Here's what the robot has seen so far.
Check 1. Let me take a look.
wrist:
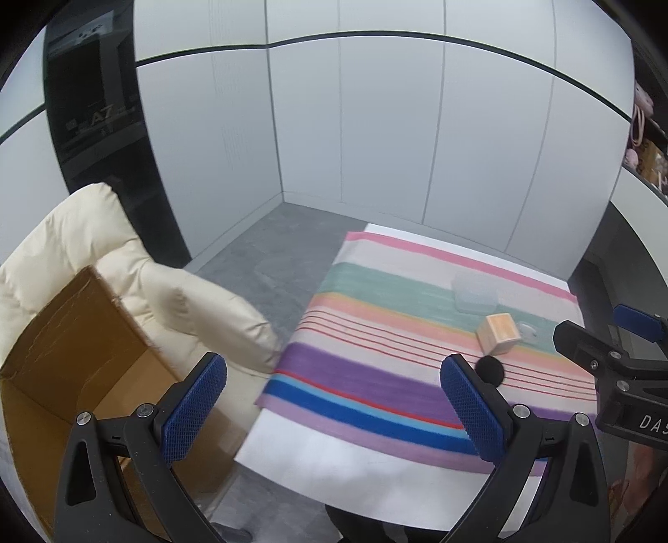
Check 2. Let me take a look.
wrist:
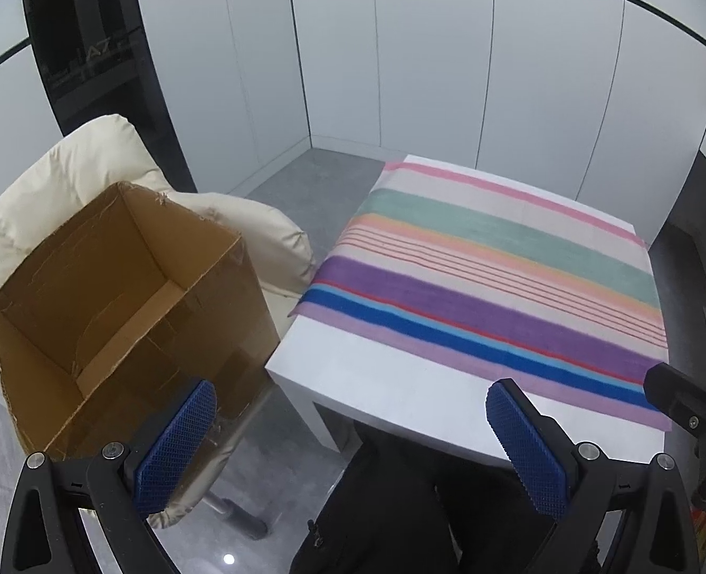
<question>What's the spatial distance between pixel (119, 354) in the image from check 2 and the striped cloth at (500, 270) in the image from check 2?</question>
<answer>Roughly 613 millimeters</answer>
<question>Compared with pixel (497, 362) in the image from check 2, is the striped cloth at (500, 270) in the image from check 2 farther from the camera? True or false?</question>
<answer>True</answer>
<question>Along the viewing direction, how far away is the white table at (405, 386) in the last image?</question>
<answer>Roughly 345 millimeters</answer>
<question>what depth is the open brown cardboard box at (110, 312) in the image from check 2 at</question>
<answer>Roughly 428 millimeters</answer>
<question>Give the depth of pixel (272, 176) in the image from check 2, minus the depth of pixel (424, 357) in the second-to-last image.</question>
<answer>1158 millimeters</answer>
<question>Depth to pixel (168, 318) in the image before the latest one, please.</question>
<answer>Roughly 412 millimeters</answer>
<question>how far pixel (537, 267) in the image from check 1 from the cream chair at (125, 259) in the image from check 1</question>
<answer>Roughly 1635 millimeters</answer>
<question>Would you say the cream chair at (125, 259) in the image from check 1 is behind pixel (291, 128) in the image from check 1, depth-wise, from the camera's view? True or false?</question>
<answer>False</answer>
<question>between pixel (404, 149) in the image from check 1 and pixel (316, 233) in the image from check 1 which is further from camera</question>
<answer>Pixel (316, 233) in the image from check 1</answer>
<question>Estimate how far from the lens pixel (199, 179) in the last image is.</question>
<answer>Roughly 1143 millimeters</answer>
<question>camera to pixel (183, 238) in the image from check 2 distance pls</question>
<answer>Roughly 346 millimeters</answer>
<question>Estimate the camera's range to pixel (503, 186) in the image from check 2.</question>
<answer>Roughly 582 millimeters</answer>
